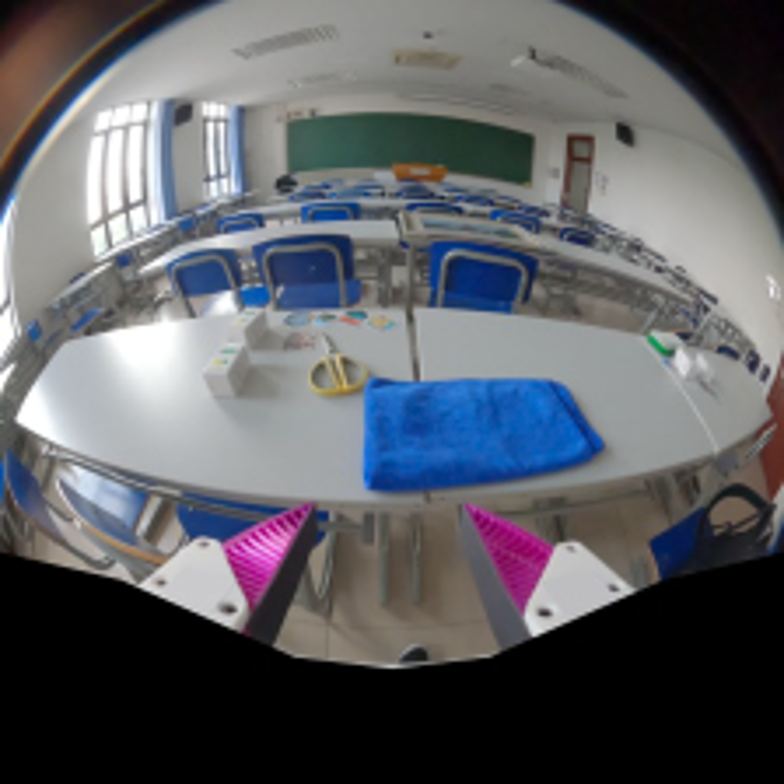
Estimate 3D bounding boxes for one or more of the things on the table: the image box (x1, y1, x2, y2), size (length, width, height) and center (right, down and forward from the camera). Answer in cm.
blue towel: [364, 378, 606, 490], [29.0, 14.5, 2.5], [11.4, 4.1, 35.1] cm

